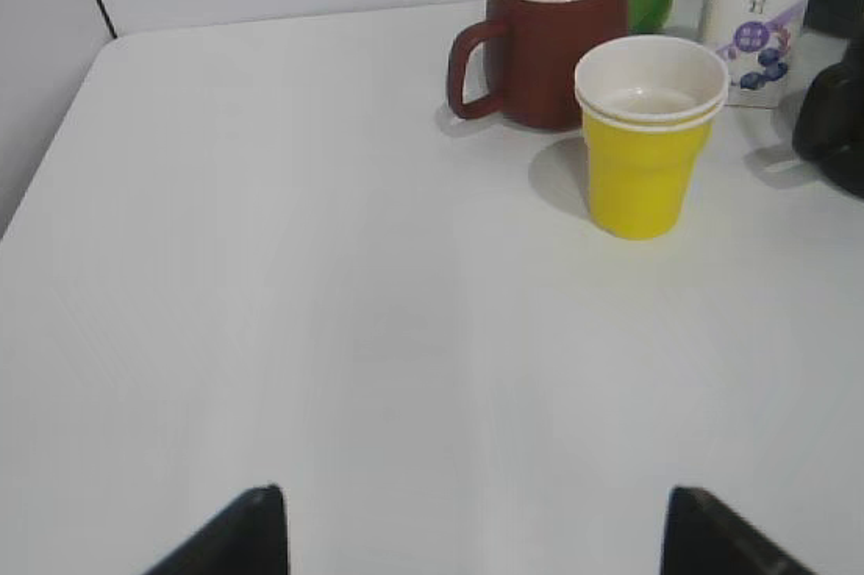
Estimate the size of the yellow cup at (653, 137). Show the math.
True span ~ 10.0 cm
Endpoints: (653, 36), (653, 236)
Apparent span = 236 - 36 = 200 px
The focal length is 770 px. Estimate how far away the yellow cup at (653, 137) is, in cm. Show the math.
Depth = focal length * true span / apparent span = 770 * 10.0 / 200 = 38.5 cm
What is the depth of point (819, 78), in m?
0.387
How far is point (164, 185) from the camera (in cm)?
48.4
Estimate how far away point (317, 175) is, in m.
0.477
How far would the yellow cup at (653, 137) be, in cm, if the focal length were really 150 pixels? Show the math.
Depth = focal length * true span / apparent span = 150 * 10.0 / 200 = 7.5 cm
